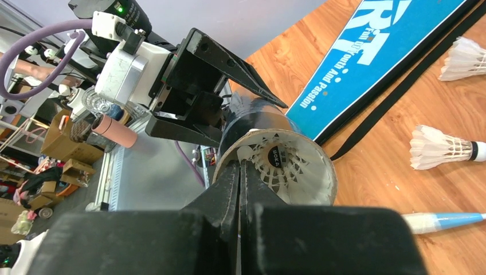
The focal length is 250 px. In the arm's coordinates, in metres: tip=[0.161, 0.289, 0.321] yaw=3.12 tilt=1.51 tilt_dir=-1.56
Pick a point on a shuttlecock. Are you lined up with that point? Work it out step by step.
Shuttlecock: at (465, 65)
Where the gripper would land if lowered straight down: (344, 251)
Error right in the image ≈ 0.235 m
Error up in the image ≈ 0.221 m
Image right, in the arm's axes = (cos(yaw), sin(yaw)) = (cos(3.12), sin(3.12)) = (-1.000, 0.022)
Image up, in the arm's axes = (-sin(yaw), cos(yaw)) = (-0.022, -1.000)
Move = error right · image right + error up · image up = 0.235 · (-1.000, 0.022) + 0.221 · (-0.022, -1.000) = (-0.240, -0.216) m
Target = tip + move = (0.161, 0.289) + (-0.240, -0.216) = (-0.079, 0.073) m
Distance to move = √((-0.240)² + (-0.216)²) = 0.323 m
Lined up (within 0.02 m)? 0.323 ≥ 0.02, so no
